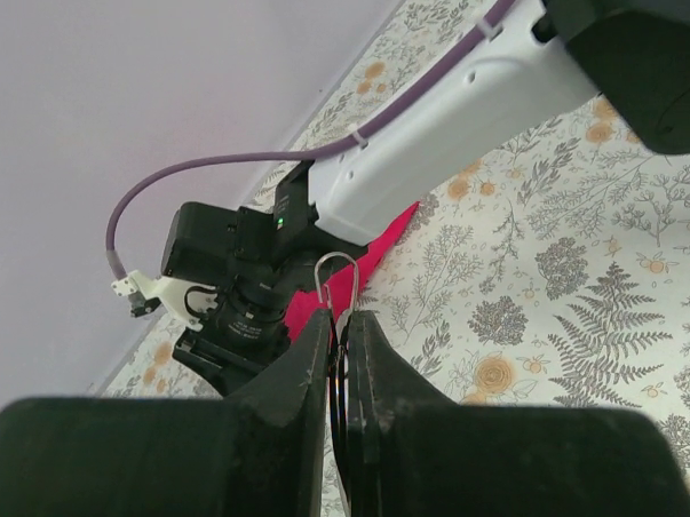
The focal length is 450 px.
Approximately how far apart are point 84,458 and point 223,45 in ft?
2.524

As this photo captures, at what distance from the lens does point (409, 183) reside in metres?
0.281

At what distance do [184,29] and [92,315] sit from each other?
0.474 m

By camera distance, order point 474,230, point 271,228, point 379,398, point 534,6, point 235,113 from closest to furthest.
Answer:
point 379,398 < point 534,6 < point 271,228 < point 474,230 < point 235,113

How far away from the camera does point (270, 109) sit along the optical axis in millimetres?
795

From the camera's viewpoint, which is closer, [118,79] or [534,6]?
[534,6]

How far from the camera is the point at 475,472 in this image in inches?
1.18

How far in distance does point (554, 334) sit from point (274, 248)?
0.990 ft

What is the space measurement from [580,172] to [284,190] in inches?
14.58

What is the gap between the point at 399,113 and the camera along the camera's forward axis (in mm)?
261

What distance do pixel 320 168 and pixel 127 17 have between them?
472mm

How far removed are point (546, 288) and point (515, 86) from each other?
1.035 feet

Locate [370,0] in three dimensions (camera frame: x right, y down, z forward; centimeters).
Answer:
(4.8, -48.8, 83.8)

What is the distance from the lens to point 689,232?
434mm

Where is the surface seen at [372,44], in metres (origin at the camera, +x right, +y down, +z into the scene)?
(0.052, -0.404, 0.836)

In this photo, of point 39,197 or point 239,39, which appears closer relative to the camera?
point 39,197

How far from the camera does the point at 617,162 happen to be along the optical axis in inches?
19.75

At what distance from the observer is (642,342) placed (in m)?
0.412

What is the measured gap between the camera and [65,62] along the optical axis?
0.572 m

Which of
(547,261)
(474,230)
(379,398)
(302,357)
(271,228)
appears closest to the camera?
(379,398)

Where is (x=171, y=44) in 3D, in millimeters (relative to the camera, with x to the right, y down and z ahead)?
(-252, -311, 645)

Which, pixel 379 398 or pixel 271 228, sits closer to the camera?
pixel 379 398

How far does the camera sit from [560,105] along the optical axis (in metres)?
0.227
